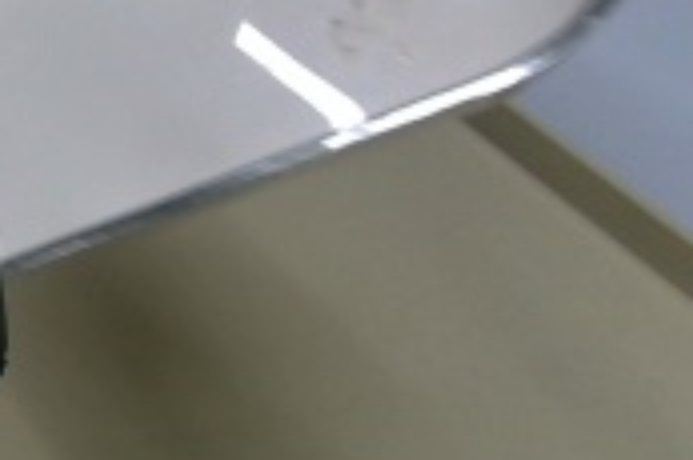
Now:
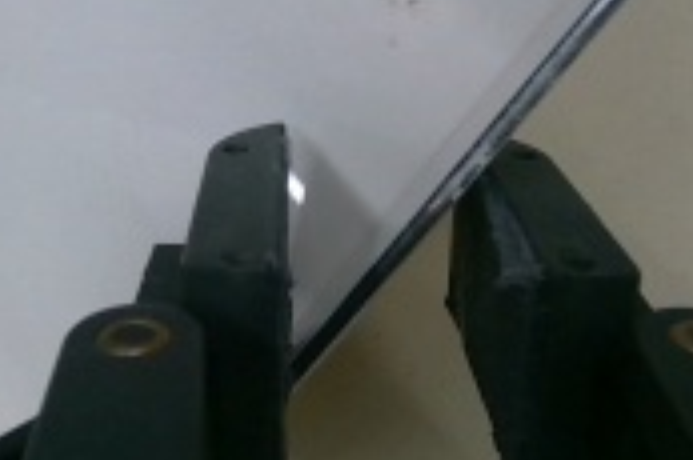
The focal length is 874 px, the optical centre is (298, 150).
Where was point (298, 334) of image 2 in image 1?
on the gripper
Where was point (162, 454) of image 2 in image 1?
on the gripper
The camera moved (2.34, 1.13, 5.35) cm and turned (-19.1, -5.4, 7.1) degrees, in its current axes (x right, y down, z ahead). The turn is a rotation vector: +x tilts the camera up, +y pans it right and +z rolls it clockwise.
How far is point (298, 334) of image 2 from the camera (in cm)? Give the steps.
Same point in image 1: it moves with the camera, so can't triangulate
Estimated depth ≈ 9.3 cm
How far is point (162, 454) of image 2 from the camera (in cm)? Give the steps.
Same point in image 1: it moves with the camera, so can't triangulate
Estimated depth ≈ 5.8 cm
